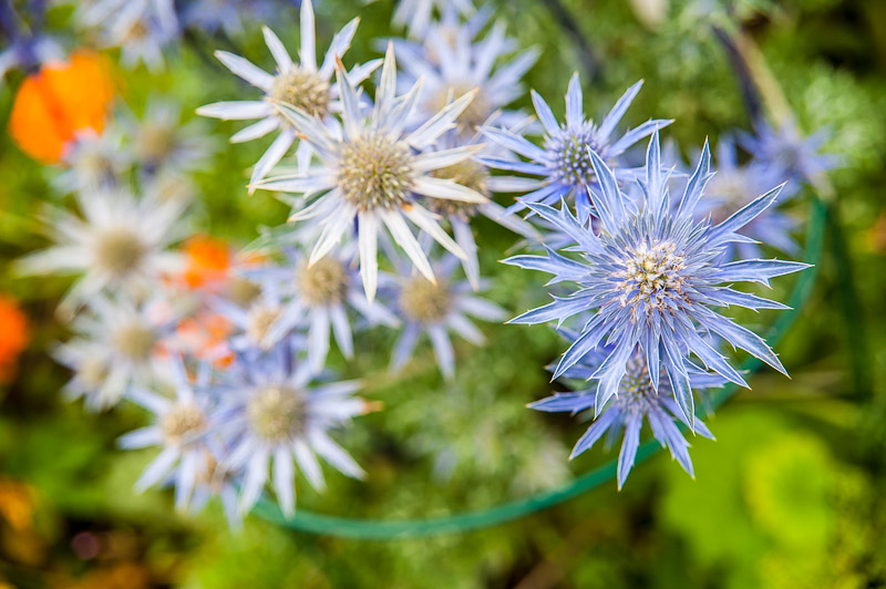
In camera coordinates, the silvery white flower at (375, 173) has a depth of 0.241 metres.
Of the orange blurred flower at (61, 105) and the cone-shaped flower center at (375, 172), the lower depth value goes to the cone-shaped flower center.
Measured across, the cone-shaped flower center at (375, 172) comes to 0.020 metres.
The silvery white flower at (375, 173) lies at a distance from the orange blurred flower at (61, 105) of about 0.242 metres.
